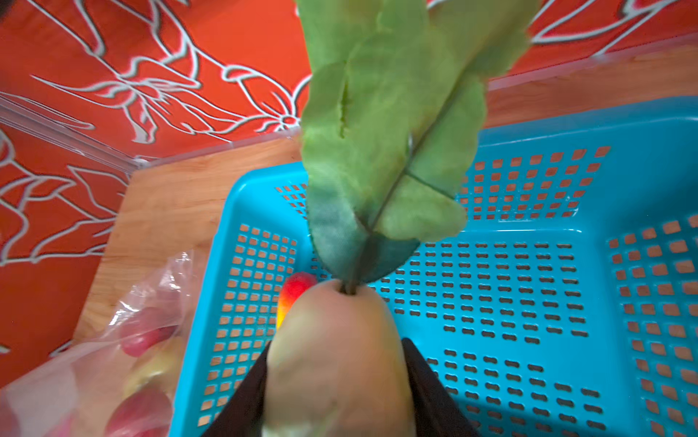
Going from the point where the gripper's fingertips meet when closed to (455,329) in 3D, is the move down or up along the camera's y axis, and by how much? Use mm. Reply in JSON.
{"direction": "down", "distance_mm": 50}

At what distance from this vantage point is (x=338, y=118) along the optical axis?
0.06 metres

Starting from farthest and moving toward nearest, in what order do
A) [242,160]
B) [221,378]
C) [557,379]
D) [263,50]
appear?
[242,160] → [263,50] → [221,378] → [557,379]

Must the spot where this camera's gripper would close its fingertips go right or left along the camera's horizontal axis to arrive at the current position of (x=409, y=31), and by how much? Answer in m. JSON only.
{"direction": "right", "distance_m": 0.019}

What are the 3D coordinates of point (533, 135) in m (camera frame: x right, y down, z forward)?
(0.116, -0.043, 0.147)

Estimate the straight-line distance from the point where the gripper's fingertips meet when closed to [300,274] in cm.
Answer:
17.8

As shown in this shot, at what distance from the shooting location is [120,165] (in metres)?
0.62

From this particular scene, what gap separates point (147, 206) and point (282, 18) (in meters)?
0.49

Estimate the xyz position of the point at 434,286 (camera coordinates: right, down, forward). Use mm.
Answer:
(92, 70, 239)

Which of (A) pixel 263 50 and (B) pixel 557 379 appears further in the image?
(A) pixel 263 50

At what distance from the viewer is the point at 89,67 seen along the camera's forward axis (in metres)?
0.36

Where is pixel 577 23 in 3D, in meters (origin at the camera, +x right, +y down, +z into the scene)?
(0.227, -0.166, 0.233)

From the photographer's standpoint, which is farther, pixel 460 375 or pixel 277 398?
pixel 460 375

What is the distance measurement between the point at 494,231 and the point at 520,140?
0.10 meters

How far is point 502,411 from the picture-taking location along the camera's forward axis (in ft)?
0.63

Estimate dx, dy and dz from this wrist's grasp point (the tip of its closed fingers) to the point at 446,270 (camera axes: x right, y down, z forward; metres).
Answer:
(0.105, 0.004, 0.145)

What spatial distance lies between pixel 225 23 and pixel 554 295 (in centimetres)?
41.2

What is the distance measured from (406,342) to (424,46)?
0.295 feet

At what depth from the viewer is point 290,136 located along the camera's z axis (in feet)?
1.38

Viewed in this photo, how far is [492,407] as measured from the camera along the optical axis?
19.5 centimetres

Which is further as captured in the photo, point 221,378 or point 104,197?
point 104,197

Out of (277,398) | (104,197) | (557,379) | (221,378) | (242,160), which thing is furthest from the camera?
(104,197)

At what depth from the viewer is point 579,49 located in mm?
252

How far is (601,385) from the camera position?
0.17m

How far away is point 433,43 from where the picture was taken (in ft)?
0.20

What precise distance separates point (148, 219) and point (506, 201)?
629mm

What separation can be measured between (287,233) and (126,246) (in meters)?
0.45
